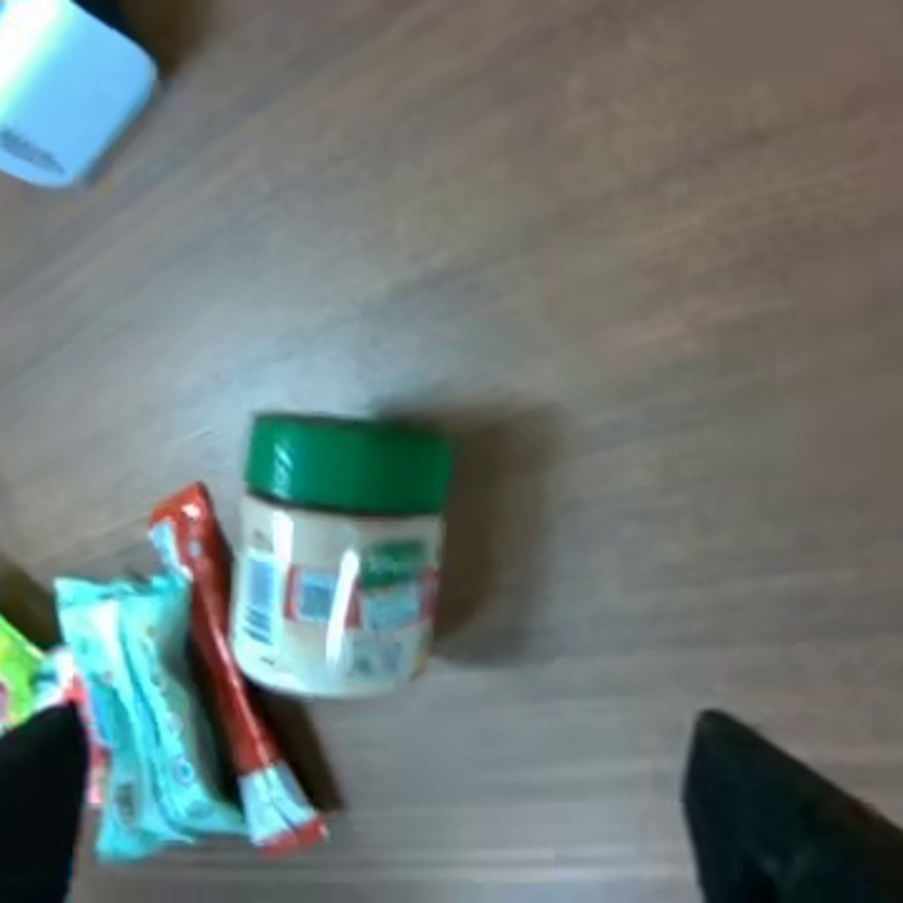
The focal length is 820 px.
> Which way could the jar at (339,517) slide in the image and risk hitting the white barcode scanner at (28,73), right or left?
left
> To decrease the gap between the white barcode scanner at (28,73) and the round green lid at (329,462) by moving only the white barcode scanner at (28,73), do I sweep it right or left in the image?
right
